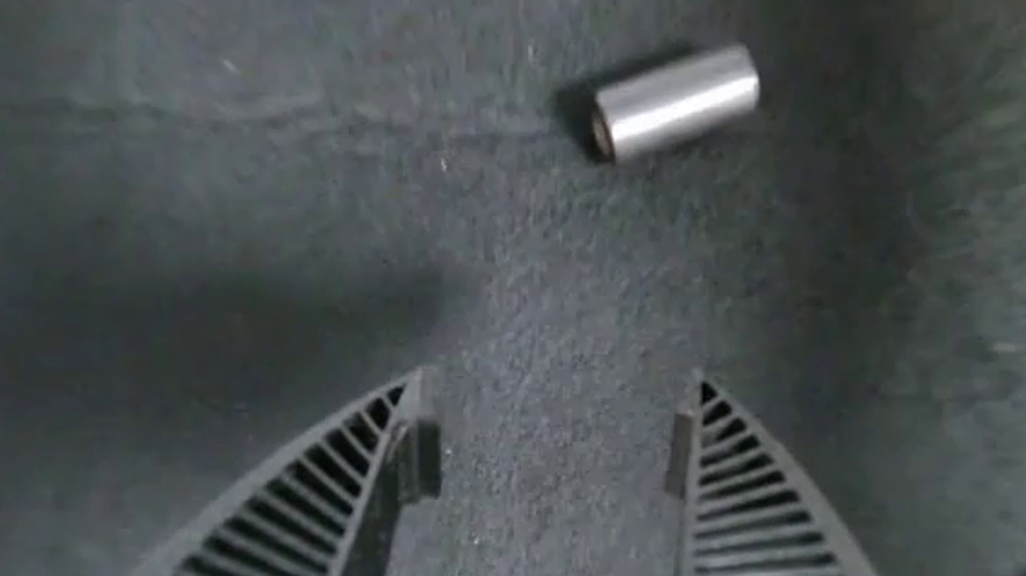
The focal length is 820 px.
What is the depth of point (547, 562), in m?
0.176
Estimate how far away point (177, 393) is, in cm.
18.7
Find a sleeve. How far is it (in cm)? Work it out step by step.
Position in the image: (678, 102)
Endpoints: (592, 132), (755, 72)
Span in the image = √((755 - 592)² + (132 - 72)²) = 174 px
True span ≈ 3.8 cm
Distance = focal length × true span / span in the image = 820 × 3.8 / 174 = 17.9 cm
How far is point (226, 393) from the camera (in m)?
0.186
